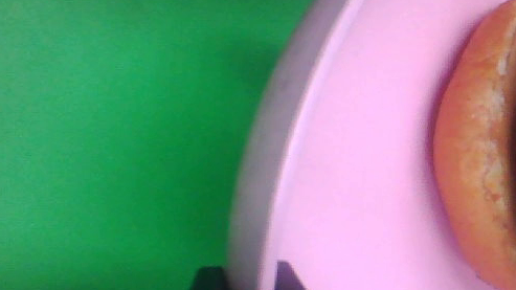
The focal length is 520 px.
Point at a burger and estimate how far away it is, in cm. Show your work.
Location: (499, 176)
Endpoints: (499, 6), (499, 289)
Span in pixels = 289 - 6 = 283 px
Actual span ≈ 8.7 cm
Depth = focal length × actual span / span in pixels = 520 × 8.7 / 283 = 16.0 cm
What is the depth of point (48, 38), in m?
0.202
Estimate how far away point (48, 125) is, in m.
0.206
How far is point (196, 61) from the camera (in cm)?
24.8
